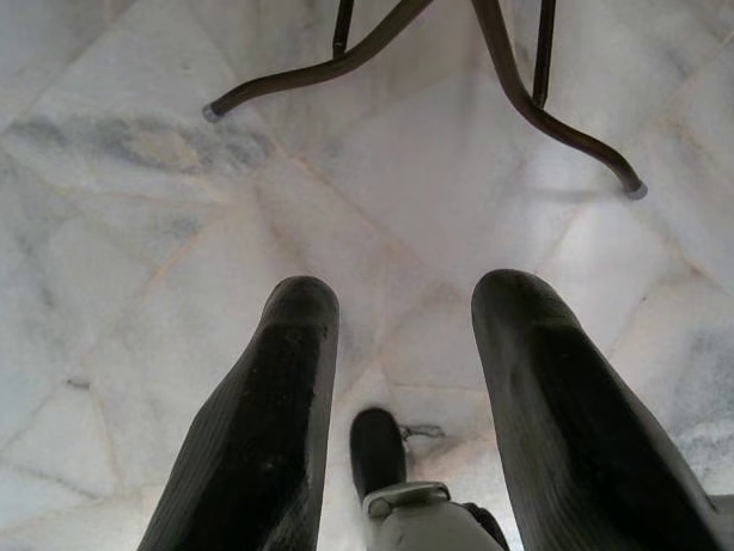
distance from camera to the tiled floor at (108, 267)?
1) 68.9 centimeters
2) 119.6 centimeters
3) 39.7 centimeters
1
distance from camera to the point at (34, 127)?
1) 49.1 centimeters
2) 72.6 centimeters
2
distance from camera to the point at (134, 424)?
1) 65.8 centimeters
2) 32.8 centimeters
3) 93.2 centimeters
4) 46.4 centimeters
1
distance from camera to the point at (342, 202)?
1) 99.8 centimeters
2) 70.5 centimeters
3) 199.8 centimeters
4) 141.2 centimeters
2
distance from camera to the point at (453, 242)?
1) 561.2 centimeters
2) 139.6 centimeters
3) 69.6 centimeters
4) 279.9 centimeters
3
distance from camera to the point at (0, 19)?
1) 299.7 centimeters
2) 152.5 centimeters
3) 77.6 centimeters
3
